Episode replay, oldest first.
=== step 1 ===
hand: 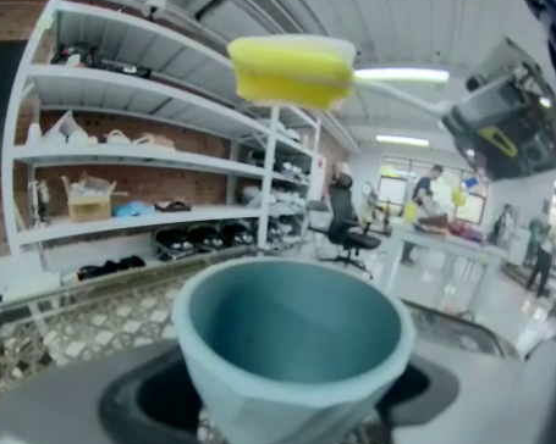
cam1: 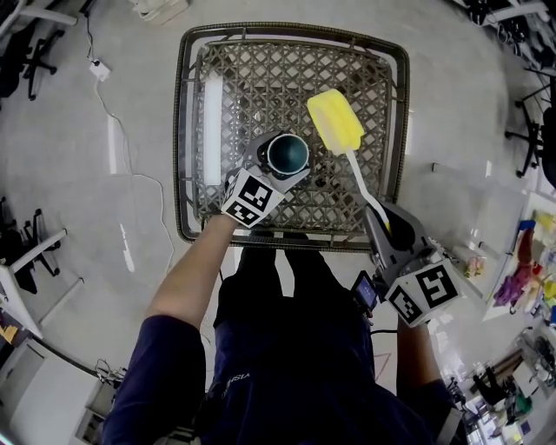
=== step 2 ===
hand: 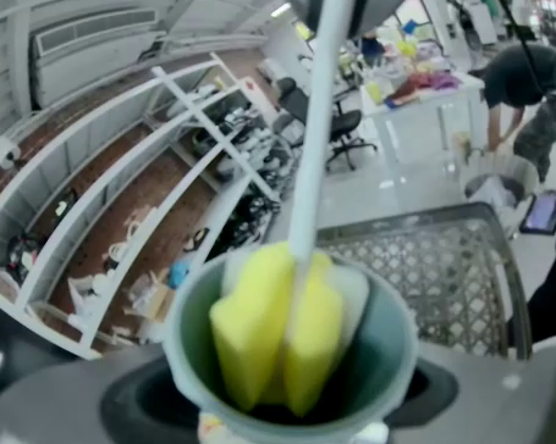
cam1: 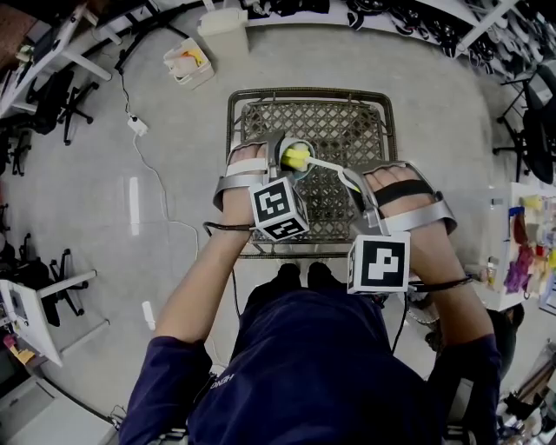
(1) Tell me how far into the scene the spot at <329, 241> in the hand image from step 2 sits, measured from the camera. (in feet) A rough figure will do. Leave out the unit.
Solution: 2
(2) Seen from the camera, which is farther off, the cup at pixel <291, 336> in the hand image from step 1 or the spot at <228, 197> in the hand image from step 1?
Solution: spot at <228, 197> in the hand image from step 1
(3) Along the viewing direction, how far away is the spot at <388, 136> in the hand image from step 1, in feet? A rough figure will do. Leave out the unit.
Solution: 12
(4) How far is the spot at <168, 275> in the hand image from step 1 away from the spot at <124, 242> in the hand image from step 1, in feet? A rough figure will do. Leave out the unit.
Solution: 5
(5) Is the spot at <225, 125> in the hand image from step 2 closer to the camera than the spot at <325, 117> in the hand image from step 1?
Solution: yes
